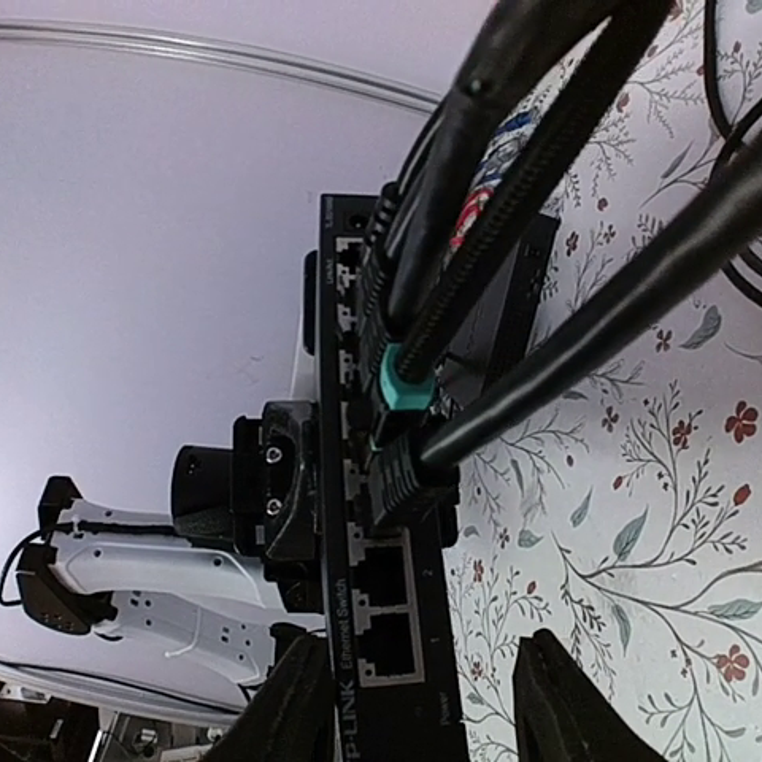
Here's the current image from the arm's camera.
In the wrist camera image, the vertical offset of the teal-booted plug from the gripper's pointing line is 2 in up.
